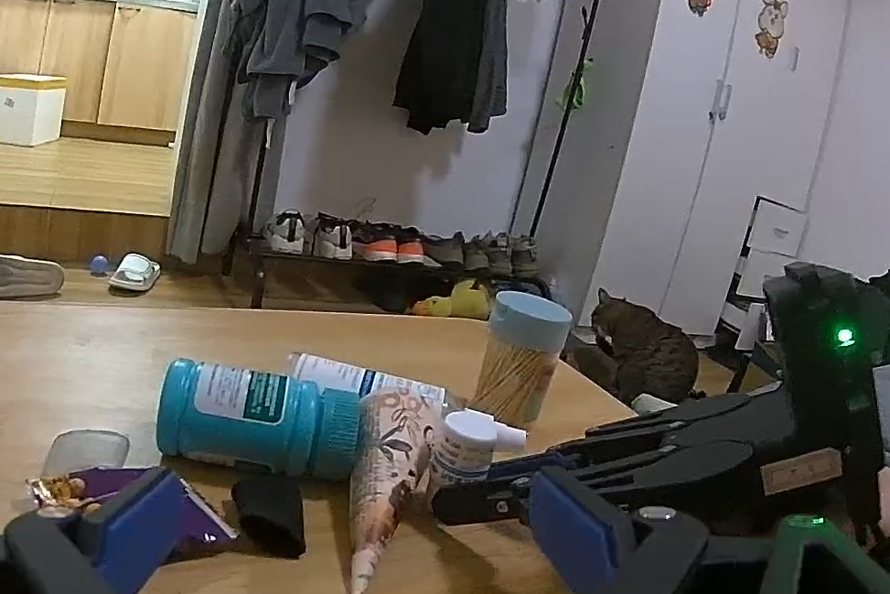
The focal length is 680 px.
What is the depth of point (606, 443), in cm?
30.9
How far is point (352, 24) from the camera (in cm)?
172.9
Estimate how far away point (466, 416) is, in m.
0.32
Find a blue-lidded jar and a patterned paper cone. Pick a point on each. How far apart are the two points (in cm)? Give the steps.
Blue-lidded jar: pixel (230, 415), depth ≈ 30.1 cm
Patterned paper cone: pixel (398, 424), depth ≈ 32.3 cm
Offset in the image plane ≈ 7.7 cm
Depth offset = 32.3 - 30.1 = 2.2 cm
Straight-line distance = √(offset in the image plane² + depth offset²) = √(7.7² + 2.2²) = 8.0 cm
